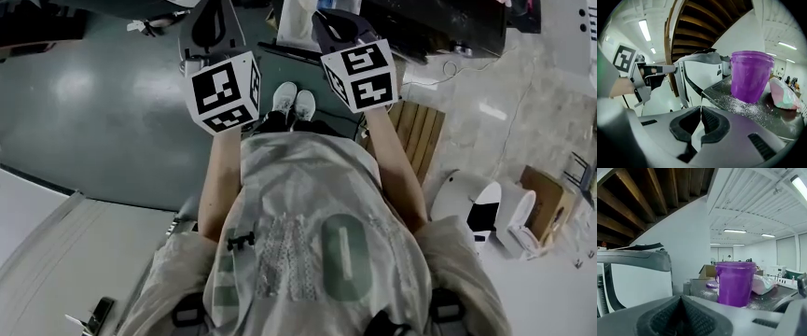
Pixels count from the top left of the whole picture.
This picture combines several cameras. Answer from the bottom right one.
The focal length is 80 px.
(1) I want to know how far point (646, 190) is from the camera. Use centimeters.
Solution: 76.0 centimeters
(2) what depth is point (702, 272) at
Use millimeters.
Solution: 1170 millimeters
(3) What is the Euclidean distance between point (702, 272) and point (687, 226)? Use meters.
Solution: 0.986 meters
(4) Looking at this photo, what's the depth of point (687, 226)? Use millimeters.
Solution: 1625 millimeters
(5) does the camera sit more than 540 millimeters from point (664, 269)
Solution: no
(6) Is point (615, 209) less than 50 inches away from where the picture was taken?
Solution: yes
